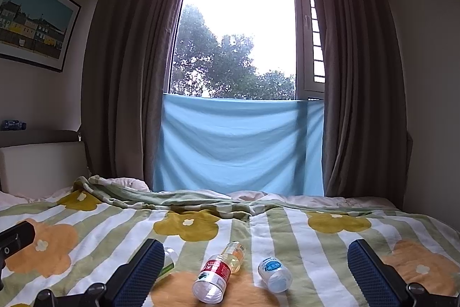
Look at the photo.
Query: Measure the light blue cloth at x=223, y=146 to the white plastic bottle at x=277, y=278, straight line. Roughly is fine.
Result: 99 cm
